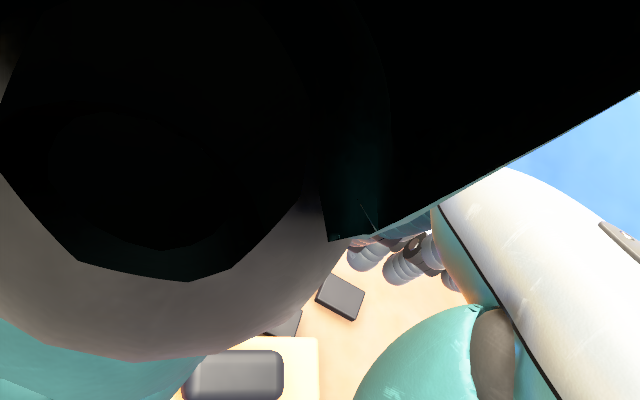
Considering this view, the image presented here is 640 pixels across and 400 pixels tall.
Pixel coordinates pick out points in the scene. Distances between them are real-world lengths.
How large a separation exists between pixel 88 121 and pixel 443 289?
43.0cm

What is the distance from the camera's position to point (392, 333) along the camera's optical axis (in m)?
0.406

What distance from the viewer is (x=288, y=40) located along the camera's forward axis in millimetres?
19

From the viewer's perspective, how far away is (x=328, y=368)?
374mm

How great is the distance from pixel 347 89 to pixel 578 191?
0.444 metres

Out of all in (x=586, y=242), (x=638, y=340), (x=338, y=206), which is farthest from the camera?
(x=586, y=242)

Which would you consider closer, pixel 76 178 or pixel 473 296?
pixel 76 178

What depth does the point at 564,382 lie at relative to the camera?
0.254 feet

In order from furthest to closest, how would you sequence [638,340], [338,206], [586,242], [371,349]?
[371,349], [586,242], [638,340], [338,206]

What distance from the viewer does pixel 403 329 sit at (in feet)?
1.348

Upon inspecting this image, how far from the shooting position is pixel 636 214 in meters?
0.384

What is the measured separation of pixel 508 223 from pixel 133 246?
0.303ft

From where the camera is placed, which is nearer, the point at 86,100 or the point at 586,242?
the point at 86,100

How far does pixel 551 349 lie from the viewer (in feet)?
0.268

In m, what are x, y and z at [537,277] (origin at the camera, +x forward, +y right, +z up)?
(0.092, 0.038, -0.013)

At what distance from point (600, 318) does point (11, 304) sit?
0.267 ft

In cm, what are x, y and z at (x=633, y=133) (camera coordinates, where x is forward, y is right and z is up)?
(37.3, 21.8, 4.6)

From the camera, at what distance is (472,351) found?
0.094 meters

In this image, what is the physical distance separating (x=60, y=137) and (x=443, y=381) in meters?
0.079

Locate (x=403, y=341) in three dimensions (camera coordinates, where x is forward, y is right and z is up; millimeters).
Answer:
(105, 16, -28)

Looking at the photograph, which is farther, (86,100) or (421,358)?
(421,358)

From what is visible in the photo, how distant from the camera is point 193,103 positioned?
0.039 m

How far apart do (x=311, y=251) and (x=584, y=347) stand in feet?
0.234
